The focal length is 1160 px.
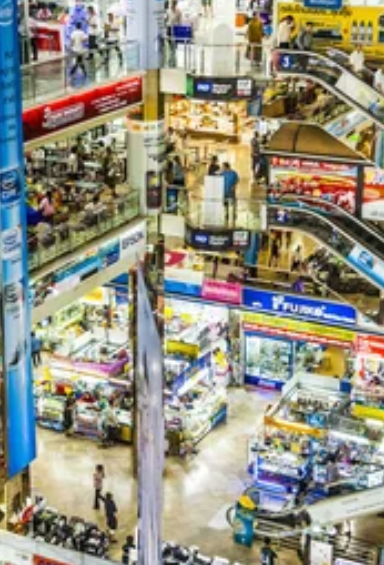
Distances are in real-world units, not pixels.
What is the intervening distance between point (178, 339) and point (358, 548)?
630cm

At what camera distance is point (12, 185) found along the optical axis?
1629 centimetres

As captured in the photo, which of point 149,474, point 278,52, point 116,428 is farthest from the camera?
point 116,428

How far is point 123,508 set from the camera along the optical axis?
20.0m

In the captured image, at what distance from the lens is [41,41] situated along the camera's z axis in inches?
773

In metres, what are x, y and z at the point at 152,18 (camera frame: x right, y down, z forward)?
(-0.69, -4.52, 19.78)

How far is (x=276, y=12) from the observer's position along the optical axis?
19871mm

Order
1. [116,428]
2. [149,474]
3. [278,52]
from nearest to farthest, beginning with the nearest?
[149,474], [278,52], [116,428]

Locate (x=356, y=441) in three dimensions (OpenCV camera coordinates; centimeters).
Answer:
(275, 266, 1963)

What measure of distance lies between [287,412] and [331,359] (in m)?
3.50

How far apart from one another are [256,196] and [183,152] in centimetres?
573

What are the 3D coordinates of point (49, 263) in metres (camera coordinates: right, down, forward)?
(-2.25, -0.30, 18.18)

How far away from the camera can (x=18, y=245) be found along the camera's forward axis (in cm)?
1663

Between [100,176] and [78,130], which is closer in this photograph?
[78,130]

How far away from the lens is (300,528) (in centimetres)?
1842

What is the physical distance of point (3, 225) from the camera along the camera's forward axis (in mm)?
16272

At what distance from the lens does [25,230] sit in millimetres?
16756

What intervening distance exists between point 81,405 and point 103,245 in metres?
4.11

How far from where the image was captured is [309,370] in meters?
23.6

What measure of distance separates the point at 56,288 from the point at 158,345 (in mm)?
6781

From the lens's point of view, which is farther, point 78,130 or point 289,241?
point 289,241

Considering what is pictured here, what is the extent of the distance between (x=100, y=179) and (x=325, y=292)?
535 cm
